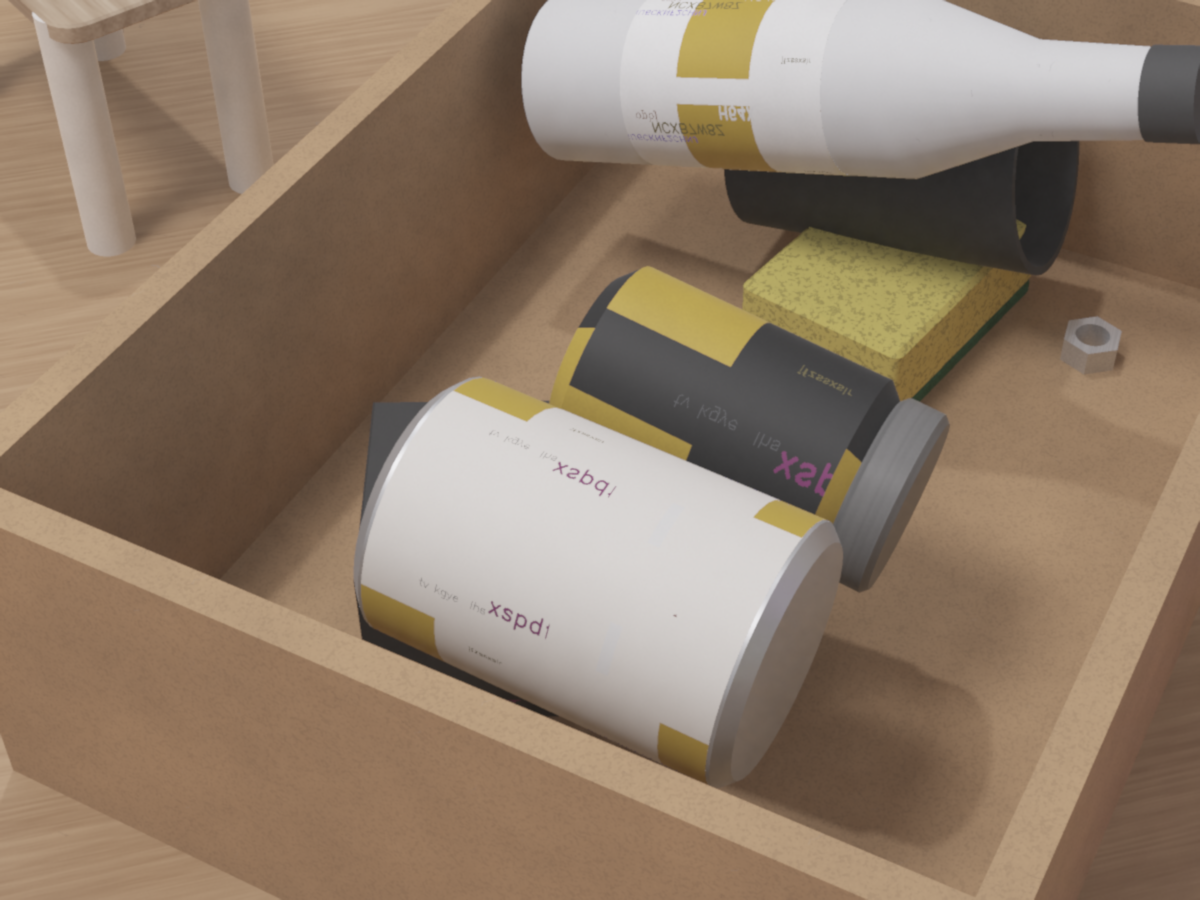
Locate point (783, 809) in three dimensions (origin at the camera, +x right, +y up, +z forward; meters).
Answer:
(0.054, -0.106, 0.583)

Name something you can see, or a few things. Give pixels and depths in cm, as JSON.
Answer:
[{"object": "can", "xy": [597, 577], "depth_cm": 48.0}, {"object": "jar", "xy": [755, 409], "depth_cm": 54.4}]

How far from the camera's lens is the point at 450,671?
592 millimetres

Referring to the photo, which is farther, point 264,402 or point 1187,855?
point 264,402

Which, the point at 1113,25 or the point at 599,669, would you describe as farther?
the point at 1113,25

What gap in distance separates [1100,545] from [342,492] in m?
0.258

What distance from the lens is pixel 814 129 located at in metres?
0.645

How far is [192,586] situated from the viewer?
0.491m

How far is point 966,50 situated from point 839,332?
4.36 inches

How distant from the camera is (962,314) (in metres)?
0.706

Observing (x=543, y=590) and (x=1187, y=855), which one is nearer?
(x=543, y=590)

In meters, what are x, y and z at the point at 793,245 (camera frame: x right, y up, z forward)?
(0.070, 0.074, 0.718)

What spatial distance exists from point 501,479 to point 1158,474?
0.948ft

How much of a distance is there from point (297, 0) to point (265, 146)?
5.80 inches

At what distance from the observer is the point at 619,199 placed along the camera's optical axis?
2.625 ft

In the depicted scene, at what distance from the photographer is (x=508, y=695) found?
0.600 metres

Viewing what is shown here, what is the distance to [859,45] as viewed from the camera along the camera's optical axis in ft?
2.073

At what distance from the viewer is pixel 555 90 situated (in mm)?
689
